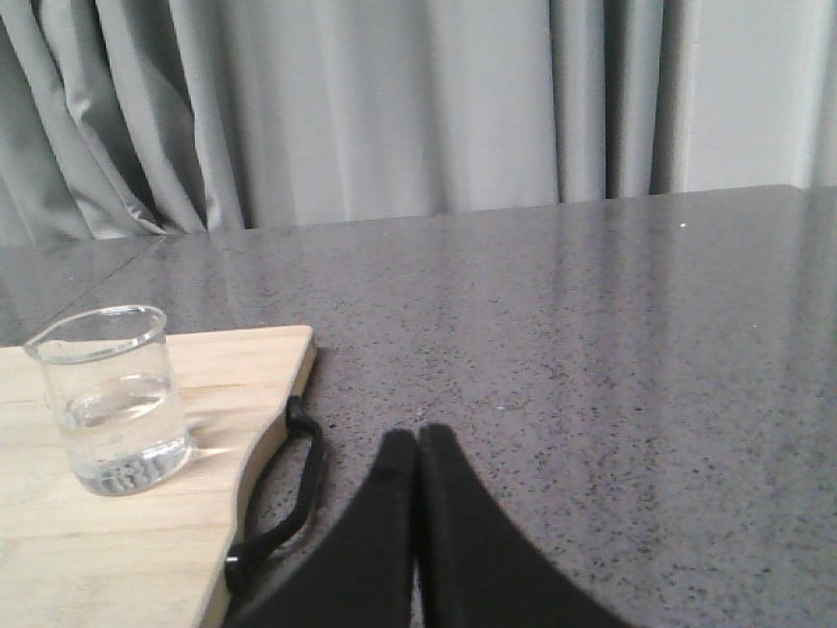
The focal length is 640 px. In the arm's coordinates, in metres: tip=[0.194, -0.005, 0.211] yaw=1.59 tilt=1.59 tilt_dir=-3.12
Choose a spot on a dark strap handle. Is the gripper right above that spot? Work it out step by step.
Dark strap handle: pixel (313, 474)
Going straight down, the gripper lands: below the image
Offset right in the image ≈ -0.057 m
Offset up in the image ≈ 0.127 m
Image right, in the arm's axes = (cos(yaw), sin(yaw)) = (cos(1.59), sin(1.59)) = (-0.019, 1.000)
Image up, in the arm's axes = (-sin(yaw), cos(yaw)) = (-1.000, -0.019)
Move = offset right × image right + offset up × image up = -0.057 × (-0.019, 1.000) + 0.127 × (-1.000, -0.019) = (-0.126, -0.059) m
New position = tip + move = (0.194, -0.005) + (-0.126, -0.059) = (0.068, -0.064) m
Distance to move = √((-0.126)² + (-0.059)²) = 0.139 m
Lined up (within 0.02 m)? 0.139 ≥ 0.02, so no
